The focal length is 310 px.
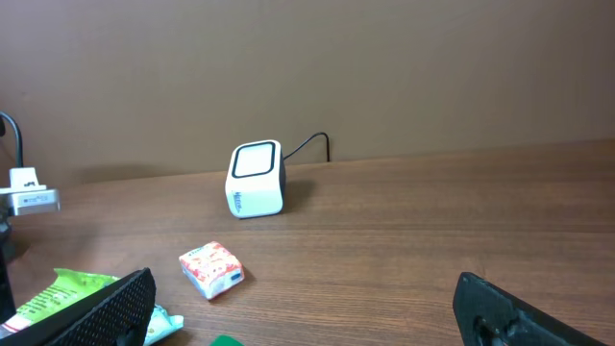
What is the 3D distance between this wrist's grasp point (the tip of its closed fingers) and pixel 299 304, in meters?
0.257

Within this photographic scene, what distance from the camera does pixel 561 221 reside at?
0.365m

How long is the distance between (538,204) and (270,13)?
1.644 feet

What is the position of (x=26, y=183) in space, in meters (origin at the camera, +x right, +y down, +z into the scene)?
(-0.289, 0.011, 0.320)

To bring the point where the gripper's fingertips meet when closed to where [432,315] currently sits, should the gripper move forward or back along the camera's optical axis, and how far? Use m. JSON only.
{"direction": "forward", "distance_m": 0.193}

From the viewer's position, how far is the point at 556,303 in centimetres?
27.5

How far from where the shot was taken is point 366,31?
0.519 m

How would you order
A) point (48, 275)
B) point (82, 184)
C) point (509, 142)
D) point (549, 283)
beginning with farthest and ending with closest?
point (82, 184) → point (509, 142) → point (48, 275) → point (549, 283)

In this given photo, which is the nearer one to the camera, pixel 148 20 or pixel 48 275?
pixel 48 275

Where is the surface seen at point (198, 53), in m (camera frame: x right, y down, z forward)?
(-0.205, -0.230, 0.600)

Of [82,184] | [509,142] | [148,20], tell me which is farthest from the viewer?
[82,184]

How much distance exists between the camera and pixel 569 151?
0.502 metres

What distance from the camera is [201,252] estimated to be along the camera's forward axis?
1.289 feet

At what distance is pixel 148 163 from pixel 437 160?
0.655 metres

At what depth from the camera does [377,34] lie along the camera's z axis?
1.697 feet

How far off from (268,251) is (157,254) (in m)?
0.178

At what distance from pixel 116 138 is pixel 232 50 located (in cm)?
38.6

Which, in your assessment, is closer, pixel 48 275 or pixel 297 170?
pixel 48 275

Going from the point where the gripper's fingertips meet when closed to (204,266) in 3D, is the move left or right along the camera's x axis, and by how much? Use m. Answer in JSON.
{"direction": "left", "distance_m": 0.118}

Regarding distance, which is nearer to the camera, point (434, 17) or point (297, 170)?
point (434, 17)

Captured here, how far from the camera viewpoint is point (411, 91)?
0.548 meters

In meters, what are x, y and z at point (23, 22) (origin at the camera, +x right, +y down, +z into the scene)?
(-0.592, -0.316, 0.653)

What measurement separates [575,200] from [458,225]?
0.501 ft

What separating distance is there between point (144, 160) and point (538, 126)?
0.827 meters

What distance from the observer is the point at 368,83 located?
1.830ft

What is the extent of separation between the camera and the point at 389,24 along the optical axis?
50.6 centimetres

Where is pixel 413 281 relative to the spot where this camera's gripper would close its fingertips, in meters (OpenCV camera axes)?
(0.115, 0.080, 0.232)
